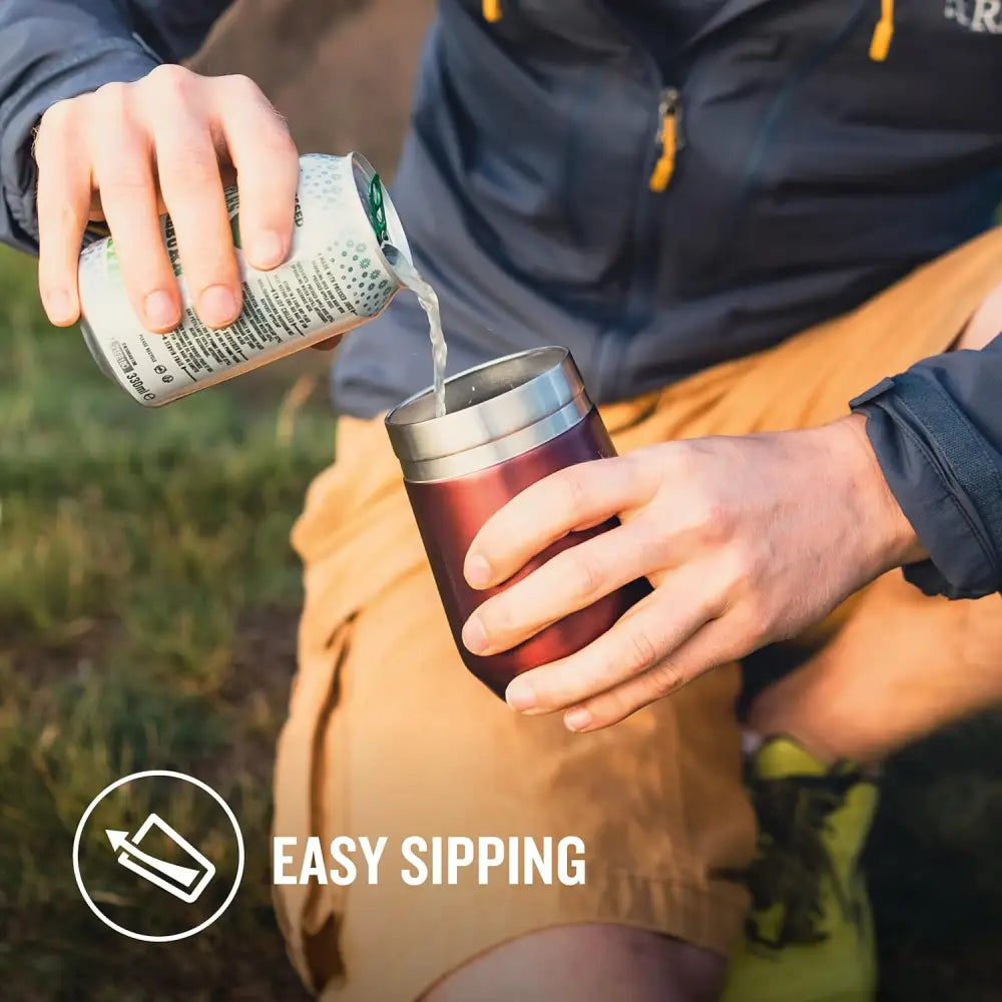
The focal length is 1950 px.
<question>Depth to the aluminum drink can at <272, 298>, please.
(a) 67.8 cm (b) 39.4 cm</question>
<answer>(a)</answer>
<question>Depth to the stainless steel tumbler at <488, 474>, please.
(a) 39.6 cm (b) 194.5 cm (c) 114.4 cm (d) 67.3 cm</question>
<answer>(d)</answer>
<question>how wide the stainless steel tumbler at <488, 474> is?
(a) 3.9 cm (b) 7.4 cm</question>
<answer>(b)</answer>
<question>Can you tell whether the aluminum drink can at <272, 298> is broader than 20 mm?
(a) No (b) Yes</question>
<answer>(b)</answer>
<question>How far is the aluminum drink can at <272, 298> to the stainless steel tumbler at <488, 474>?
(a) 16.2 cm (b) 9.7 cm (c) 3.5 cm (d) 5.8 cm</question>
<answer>(b)</answer>
